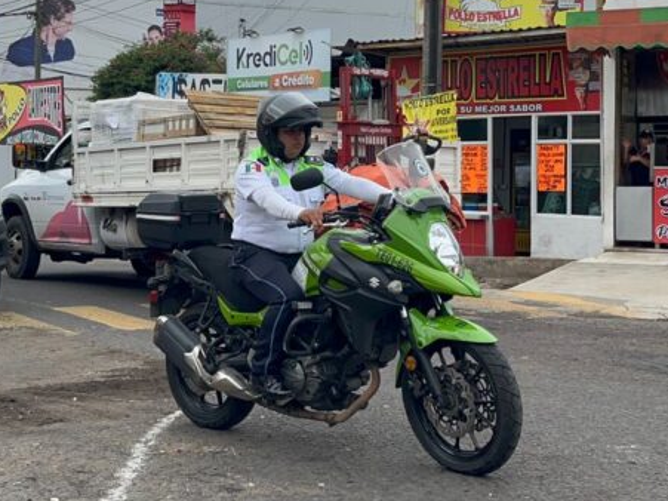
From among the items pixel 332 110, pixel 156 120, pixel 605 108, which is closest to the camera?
pixel 156 120

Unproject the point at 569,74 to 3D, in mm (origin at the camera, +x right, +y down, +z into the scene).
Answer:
(3550, -2659, 18787)

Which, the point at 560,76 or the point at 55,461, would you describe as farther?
the point at 560,76

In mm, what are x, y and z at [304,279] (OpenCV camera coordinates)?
(-149, 142, 6122)

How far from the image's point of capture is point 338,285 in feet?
19.3

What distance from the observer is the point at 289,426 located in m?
7.08

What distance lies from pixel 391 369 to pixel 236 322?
2686 millimetres

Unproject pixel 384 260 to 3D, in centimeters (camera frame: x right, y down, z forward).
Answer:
(23, 4, 567)

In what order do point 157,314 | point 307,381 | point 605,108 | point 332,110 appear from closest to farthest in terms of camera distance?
point 307,381 < point 157,314 < point 605,108 < point 332,110

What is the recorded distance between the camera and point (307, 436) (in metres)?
6.82

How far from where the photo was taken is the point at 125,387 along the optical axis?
8.26 m

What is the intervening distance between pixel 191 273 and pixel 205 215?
0.37 meters

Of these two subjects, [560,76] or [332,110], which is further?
[332,110]

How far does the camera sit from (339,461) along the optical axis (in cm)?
626

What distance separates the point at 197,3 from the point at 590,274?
41.0 m

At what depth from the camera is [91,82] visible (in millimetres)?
49775

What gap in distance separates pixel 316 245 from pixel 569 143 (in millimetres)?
13486

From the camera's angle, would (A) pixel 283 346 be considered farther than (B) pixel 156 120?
No

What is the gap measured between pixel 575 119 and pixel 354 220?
13520 mm

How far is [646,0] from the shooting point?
17.5m

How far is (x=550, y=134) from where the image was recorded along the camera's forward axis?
19.2 m

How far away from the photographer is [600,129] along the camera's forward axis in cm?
1851

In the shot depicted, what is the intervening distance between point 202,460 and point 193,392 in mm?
816
